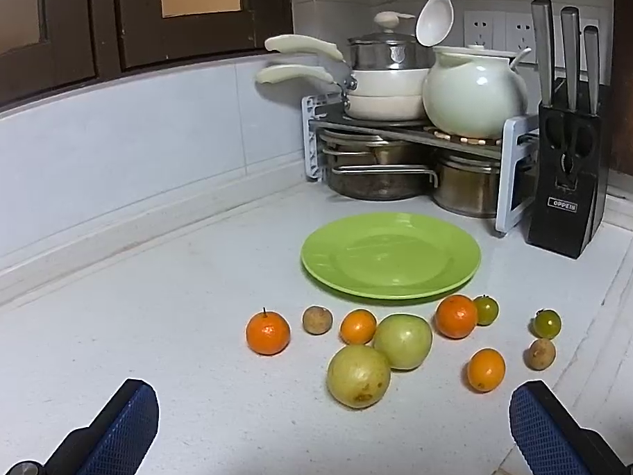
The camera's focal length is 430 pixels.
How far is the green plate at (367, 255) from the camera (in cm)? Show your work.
Physical span ≈ 21.7 cm
Edges: (301, 256), (480, 256)
Span in the image = 480 − 301 = 179 px
Depth = focal length × physical span / span in the image = 430 × 21.7 / 179 = 52.1 cm
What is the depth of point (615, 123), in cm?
53.0
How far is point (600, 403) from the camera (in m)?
0.300
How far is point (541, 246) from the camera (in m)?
0.544
